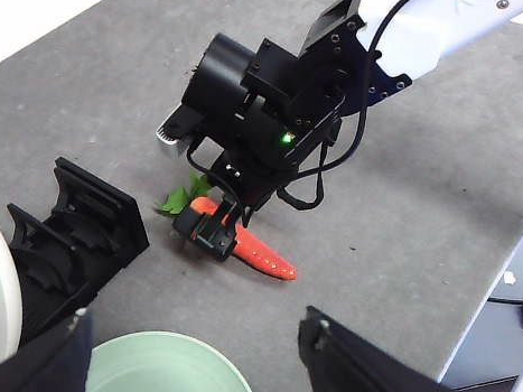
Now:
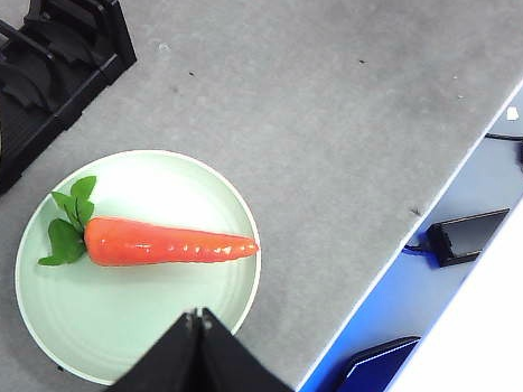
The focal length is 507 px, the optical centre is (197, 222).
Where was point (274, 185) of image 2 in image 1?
[278, 367]
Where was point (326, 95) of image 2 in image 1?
[322, 279]
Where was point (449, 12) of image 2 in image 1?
[428, 206]
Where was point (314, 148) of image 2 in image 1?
hidden
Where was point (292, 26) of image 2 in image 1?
[288, 216]
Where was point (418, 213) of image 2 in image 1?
out of view
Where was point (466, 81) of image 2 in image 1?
[450, 268]
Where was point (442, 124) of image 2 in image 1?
[433, 309]
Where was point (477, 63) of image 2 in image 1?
[459, 251]
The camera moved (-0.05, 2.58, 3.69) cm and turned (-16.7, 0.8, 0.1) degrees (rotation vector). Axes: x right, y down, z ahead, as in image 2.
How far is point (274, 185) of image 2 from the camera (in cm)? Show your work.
Same point in image 1: (278, 367)
Lens distortion: small
With the camera's turn undone = (278, 367) rotated by (16.7, -0.8, -0.1) degrees = (268, 215)
Disparity in y = 215 - 185 = 30 px
Pixels from centre = 215 - 222 = -7 px
Depth = (focal length * move down - pixels from centre * move ahead) / disparity = (507 * 2.58 - (-7) * 3.69) / 30 = (1308.06 - (-25.83)) / 30 = 1333.89 / 30 = 44.5 cm
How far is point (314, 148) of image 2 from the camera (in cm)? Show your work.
Same point in image 1: hidden, so can't triangulate
Depth ~ 46.3 cm
